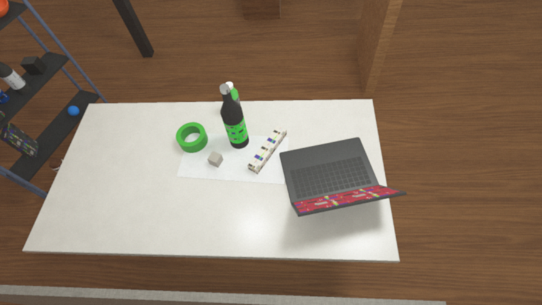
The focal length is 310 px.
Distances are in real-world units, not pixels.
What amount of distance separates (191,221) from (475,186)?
1551mm

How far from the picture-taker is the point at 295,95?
7.019 ft

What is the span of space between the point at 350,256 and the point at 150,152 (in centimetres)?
83.1

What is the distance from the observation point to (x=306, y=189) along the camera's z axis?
106.1 centimetres

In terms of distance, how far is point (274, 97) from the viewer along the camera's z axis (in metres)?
2.145

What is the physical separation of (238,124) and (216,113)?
265mm

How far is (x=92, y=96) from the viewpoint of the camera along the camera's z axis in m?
1.850

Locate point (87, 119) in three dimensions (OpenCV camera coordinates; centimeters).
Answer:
(-79.3, -14.2, 132.1)

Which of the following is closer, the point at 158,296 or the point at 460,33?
the point at 158,296

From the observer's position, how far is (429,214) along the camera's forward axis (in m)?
1.637

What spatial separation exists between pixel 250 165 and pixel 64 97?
195.4 centimetres

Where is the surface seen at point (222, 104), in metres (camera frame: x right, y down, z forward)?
(-0.158, -0.156, 1.008)

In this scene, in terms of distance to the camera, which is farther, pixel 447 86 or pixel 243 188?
pixel 447 86

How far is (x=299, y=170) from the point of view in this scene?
3.613ft

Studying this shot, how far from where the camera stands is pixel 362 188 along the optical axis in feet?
3.428

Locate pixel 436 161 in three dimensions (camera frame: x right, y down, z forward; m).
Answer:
(0.971, 0.055, 1.796)

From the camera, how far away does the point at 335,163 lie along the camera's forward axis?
1.105 m

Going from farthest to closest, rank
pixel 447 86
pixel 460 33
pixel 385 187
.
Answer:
pixel 460 33 → pixel 447 86 → pixel 385 187

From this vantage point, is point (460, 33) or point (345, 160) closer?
point (345, 160)

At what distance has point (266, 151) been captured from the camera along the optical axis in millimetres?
1127

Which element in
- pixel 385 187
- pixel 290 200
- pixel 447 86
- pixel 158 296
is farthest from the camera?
pixel 447 86

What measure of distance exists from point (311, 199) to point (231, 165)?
0.329m

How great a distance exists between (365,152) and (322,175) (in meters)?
0.183
